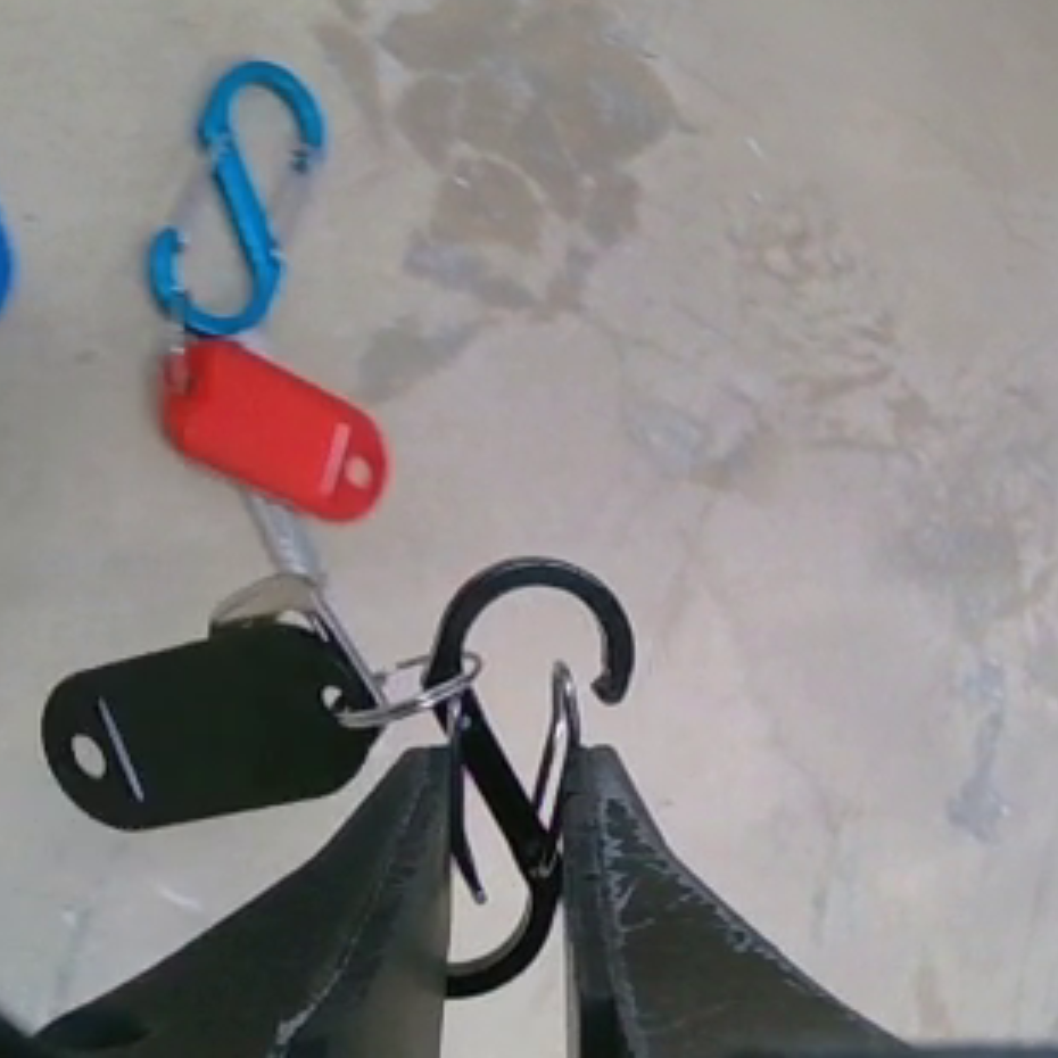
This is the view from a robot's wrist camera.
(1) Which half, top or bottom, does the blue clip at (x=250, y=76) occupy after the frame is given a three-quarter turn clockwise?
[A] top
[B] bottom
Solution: [B] bottom
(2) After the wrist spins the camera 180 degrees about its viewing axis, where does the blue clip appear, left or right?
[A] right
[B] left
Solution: [A] right
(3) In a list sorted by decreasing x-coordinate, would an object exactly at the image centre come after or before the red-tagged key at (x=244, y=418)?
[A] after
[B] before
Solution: [B] before
